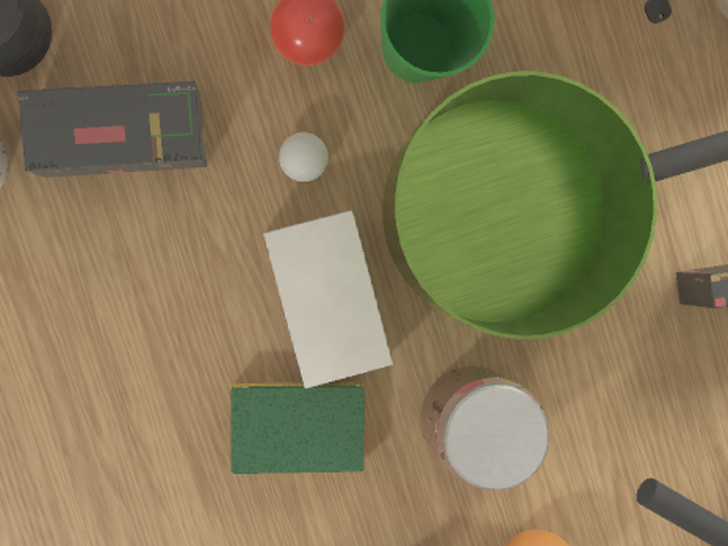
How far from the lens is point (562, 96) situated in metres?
0.864

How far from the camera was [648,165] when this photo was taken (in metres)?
0.827

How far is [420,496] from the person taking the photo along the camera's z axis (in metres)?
0.932

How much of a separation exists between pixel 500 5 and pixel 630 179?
190 millimetres

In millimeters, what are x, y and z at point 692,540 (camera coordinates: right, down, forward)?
(289, 235, 955)

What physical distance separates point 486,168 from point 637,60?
16.2cm

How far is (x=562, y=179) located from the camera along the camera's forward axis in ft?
3.065

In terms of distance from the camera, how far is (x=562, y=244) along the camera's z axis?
0.935m

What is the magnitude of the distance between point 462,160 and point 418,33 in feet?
0.365

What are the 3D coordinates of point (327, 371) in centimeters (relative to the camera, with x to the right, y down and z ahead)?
(-2.9, 7.8, 87.1)

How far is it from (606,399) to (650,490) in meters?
0.148

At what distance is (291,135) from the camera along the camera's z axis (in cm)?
89.4

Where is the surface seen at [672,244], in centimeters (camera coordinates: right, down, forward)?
(26.7, -2.4, 94.8)

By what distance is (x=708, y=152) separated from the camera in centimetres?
82.3

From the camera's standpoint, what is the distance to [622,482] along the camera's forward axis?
948mm

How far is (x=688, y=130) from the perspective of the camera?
94.8cm
